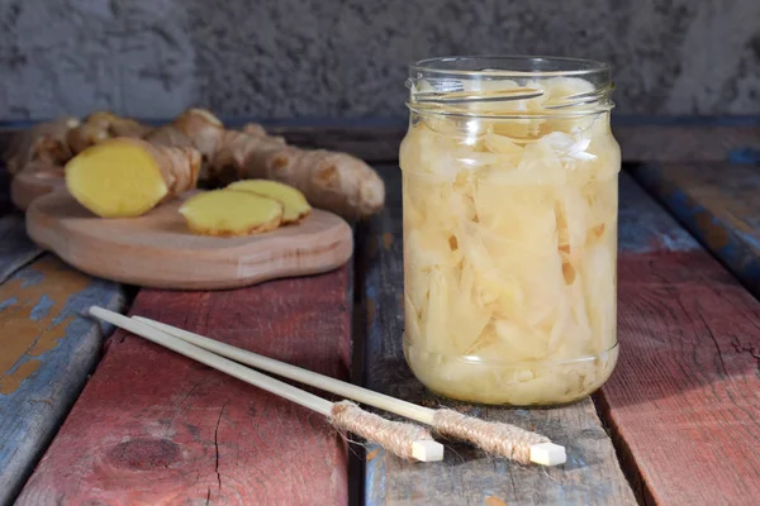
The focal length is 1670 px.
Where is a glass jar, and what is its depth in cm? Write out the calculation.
Pixel: (509, 229)
Endpoints: (507, 57), (514, 404)
Apparent span = √((514 - 507)² + (404 - 57)²) = 347 px
Physical span ≈ 12.3 cm
Distance from the camera = focal length × physical span / apparent span = 1670 × 12.3 / 347 = 59.2 cm
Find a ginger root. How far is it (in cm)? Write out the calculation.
Pixel: (300, 172)
Endpoints: (218, 149), (384, 196)
Apparent span = √((384 - 218)² + (196 - 149)²) = 173 px
Physical span ≈ 9.2 cm
Distance from the camera = focal length × physical span / apparent span = 1670 × 9.2 / 173 = 88.8 cm
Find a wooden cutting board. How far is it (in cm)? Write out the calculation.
Pixel: (184, 248)
Endpoints: (29, 235), (348, 256)
Apparent span = √((348 - 29)² + (256 - 235)²) = 320 px
Physical span ≈ 14.9 cm
Distance from the camera = focal length × physical span / apparent span = 1670 × 14.9 / 320 = 77.8 cm
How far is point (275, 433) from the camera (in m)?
0.59
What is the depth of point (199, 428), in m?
0.60
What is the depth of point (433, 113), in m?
0.60
